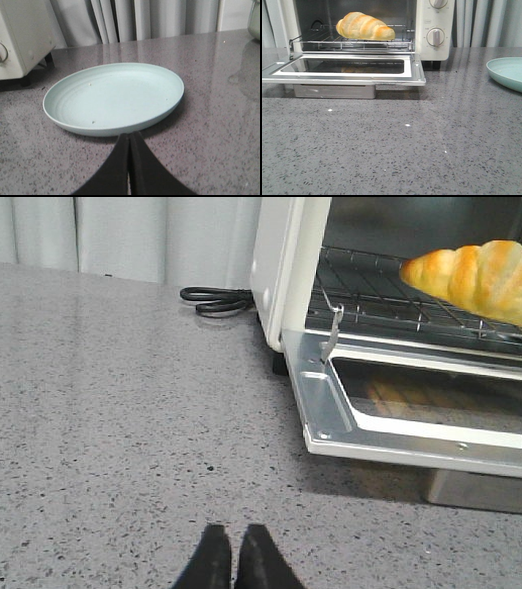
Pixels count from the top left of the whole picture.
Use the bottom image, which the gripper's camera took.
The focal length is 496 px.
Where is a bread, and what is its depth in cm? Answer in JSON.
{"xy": [490, 283], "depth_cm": 34.1}
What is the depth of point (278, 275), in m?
0.36
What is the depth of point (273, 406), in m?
0.36
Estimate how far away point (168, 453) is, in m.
0.28
